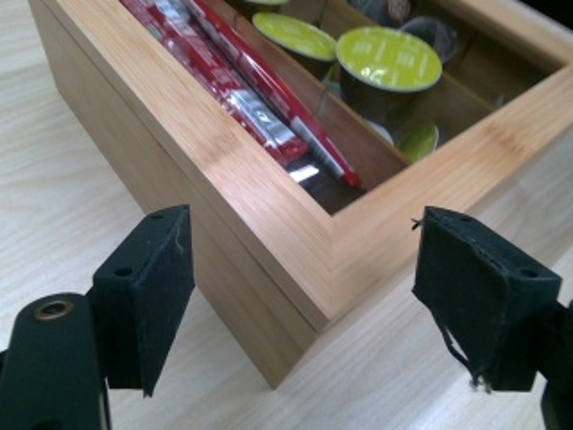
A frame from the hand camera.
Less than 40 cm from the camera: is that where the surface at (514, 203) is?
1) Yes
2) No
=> 1
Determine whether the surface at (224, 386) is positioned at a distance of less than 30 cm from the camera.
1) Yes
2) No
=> 1
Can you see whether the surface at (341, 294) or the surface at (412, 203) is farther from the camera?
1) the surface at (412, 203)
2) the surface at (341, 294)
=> 1
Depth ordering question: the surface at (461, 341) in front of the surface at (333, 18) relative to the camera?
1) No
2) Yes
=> 2
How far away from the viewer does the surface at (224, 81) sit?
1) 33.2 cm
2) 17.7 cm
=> 2
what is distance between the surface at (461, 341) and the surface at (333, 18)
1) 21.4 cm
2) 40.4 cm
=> 1
